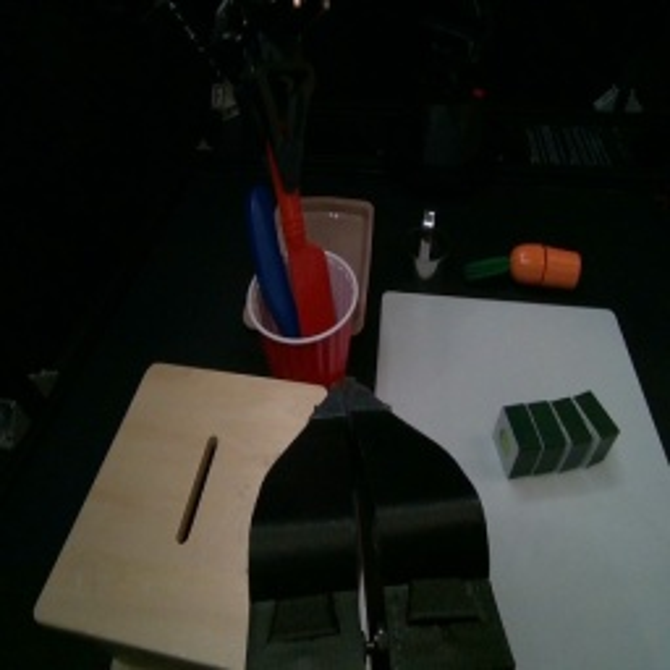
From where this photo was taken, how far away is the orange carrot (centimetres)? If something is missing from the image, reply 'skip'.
around 47.7 centimetres
